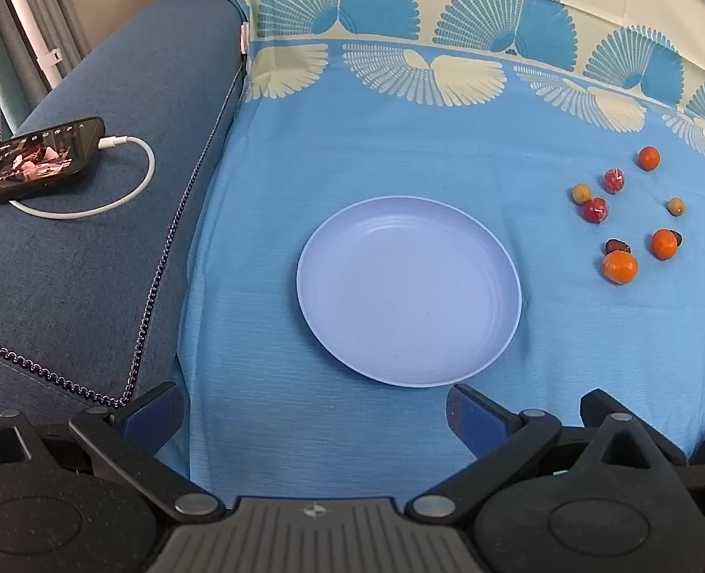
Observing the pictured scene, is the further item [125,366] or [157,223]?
[157,223]

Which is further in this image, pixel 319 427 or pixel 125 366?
pixel 319 427

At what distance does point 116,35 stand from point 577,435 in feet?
1.96

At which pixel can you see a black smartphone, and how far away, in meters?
[22, 164], 0.217 meters

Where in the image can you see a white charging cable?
(117, 203)

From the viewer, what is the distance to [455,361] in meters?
0.32

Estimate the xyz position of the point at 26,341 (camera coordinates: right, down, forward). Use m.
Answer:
(-0.193, 0.033, 0.182)

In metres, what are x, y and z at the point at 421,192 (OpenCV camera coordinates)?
(0.077, -0.104, 0.435)

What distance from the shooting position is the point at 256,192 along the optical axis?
0.42 meters

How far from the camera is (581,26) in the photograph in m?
0.52

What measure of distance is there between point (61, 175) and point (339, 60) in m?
0.50

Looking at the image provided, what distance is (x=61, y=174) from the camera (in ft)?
0.71

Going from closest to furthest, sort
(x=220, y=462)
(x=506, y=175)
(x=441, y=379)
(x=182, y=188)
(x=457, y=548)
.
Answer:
(x=457, y=548)
(x=220, y=462)
(x=441, y=379)
(x=182, y=188)
(x=506, y=175)

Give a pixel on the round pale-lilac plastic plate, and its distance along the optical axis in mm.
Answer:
(492,263), 361 mm

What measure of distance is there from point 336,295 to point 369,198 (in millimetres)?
132

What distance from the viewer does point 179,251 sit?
1.135ft

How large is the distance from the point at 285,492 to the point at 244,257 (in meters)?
0.21

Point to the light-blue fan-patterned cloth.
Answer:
(384, 142)

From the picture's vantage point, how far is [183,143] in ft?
1.20

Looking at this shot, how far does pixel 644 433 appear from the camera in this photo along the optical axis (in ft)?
0.25

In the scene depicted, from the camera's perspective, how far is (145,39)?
14.65 inches
